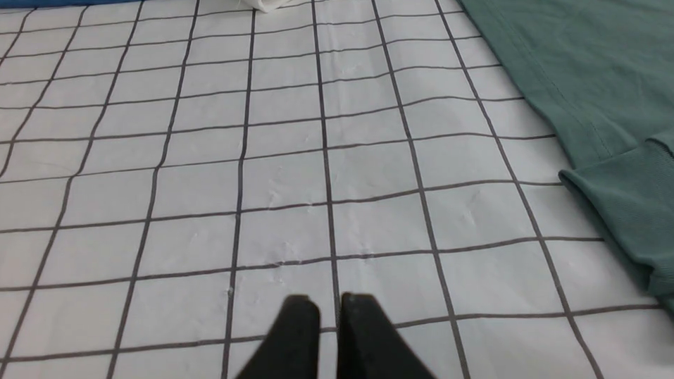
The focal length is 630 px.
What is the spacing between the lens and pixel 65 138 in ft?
1.273

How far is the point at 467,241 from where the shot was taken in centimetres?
29.8

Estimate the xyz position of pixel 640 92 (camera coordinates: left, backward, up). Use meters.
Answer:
(-0.176, -0.376, 0.056)

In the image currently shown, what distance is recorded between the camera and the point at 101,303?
0.947ft

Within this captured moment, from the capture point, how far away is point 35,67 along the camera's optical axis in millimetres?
457

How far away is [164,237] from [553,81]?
0.248m

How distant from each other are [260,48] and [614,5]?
251 millimetres

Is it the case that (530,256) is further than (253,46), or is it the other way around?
(253,46)

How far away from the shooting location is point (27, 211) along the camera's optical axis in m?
0.338

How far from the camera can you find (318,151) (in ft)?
1.176

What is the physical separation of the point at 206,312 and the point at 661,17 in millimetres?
358

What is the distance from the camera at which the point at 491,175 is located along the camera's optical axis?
33.0 cm

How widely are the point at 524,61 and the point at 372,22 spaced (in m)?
0.119

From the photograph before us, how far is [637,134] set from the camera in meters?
0.349

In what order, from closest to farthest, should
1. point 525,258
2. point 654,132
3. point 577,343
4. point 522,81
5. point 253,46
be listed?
1. point 577,343
2. point 525,258
3. point 654,132
4. point 522,81
5. point 253,46

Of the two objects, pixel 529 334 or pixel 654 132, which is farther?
pixel 654 132

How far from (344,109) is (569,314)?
18.3cm

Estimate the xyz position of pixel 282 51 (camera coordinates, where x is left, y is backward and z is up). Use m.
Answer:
(0.039, -0.448, 0.098)

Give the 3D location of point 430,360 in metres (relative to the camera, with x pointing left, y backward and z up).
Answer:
(-0.037, -0.253, -0.067)

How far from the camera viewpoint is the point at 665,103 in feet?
1.201

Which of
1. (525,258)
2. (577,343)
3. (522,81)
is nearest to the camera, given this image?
(577,343)

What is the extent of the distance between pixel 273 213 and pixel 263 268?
0.037 m

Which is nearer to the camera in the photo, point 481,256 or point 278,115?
point 481,256
